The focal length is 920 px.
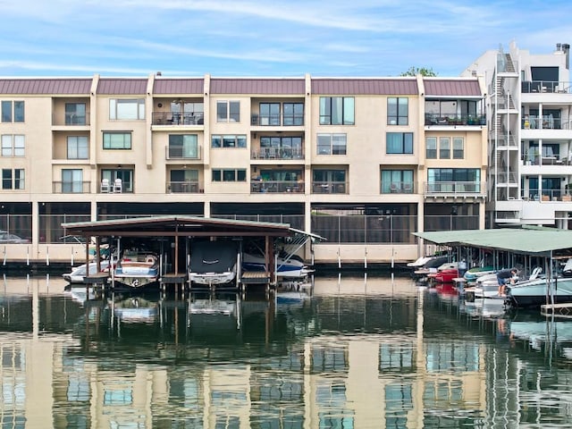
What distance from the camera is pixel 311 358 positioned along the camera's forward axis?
110ft

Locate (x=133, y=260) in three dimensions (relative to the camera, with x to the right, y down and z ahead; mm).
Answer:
(-9725, 2937, 58406)

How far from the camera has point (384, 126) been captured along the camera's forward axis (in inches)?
3091

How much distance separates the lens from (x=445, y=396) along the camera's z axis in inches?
1088

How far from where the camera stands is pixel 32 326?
41969 millimetres

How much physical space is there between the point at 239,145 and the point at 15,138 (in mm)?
19185

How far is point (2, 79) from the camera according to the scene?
79.3 meters

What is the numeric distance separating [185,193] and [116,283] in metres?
19.8

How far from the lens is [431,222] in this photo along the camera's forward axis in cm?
7800

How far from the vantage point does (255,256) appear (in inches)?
2502

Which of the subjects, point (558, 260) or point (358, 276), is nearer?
point (558, 260)

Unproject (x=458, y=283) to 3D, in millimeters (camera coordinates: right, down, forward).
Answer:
(12058, 4829, 63812)

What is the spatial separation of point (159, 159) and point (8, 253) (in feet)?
48.7

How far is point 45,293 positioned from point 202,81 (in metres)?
28.4

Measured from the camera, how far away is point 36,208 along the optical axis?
7744 cm

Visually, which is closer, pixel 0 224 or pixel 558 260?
pixel 558 260

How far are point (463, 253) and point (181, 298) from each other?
25.6m

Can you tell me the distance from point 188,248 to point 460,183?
29.3 metres

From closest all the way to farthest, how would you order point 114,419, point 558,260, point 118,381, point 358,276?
1. point 114,419
2. point 118,381
3. point 558,260
4. point 358,276

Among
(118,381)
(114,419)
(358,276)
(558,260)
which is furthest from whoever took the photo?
(358,276)

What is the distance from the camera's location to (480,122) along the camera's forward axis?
78938 millimetres

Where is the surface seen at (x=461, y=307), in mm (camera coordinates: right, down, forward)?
(9714, 5117, 50625)

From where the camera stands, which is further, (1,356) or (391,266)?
(391,266)
